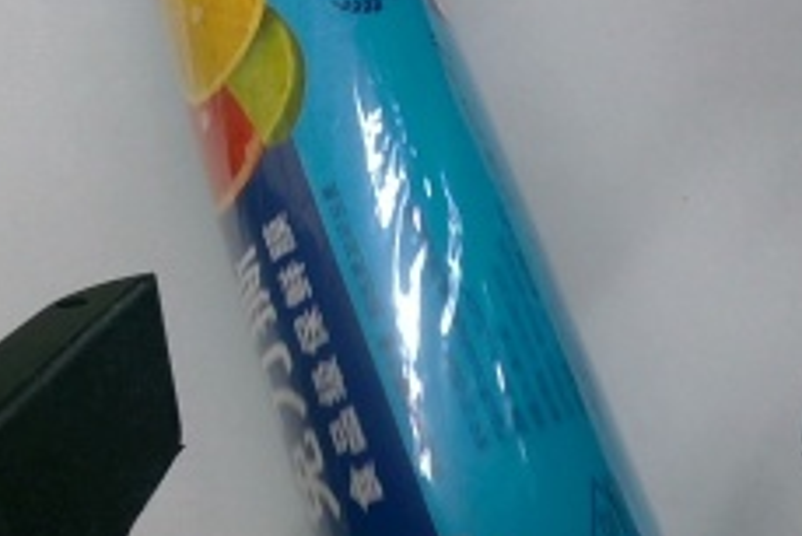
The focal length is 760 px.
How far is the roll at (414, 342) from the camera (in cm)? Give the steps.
True span ≈ 4.9 cm
Endpoints: (276, 391), (550, 295)
Apparent span = √((550 - 276)² + (391 - 295)²) = 290 px
Depth = focal length · true span / apparent span = 760 · 4.9 / 290 = 12.8 cm
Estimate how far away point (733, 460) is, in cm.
17.2
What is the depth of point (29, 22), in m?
0.197
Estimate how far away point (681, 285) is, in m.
0.181
